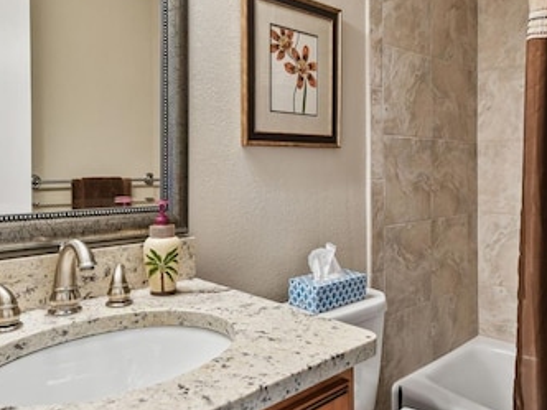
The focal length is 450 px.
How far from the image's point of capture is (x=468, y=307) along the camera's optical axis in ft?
7.38

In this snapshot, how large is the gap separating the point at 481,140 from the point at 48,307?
82.6 inches

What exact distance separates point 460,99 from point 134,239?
1731 mm

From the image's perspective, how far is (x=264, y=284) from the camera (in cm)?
138

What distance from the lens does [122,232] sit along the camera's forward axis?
107cm

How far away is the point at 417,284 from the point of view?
1921 millimetres

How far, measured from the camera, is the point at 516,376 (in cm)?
138

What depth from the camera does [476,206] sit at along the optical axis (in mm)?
2281

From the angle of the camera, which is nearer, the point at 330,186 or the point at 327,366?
the point at 327,366

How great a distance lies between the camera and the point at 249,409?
0.57 metres

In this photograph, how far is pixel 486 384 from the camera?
6.71ft

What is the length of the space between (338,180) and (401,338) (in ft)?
2.38

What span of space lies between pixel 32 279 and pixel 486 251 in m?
2.09

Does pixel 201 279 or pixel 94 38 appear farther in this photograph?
pixel 201 279

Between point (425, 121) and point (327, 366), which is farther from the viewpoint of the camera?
point (425, 121)

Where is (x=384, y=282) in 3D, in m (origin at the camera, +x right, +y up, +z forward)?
(0.43, -0.29, 1.75)

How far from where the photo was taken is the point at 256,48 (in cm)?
129

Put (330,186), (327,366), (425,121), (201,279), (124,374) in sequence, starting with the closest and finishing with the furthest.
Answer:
(327,366) → (124,374) → (201,279) → (330,186) → (425,121)

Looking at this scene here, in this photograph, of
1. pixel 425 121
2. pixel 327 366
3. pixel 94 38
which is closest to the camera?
pixel 327 366

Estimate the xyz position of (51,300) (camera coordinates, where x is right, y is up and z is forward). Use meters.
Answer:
(-0.43, -0.18, 0.89)

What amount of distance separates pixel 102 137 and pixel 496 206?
1.94 meters

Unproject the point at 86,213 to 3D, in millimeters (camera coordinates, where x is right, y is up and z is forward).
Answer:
(-417, -14, 1008)

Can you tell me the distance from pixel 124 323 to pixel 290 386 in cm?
41
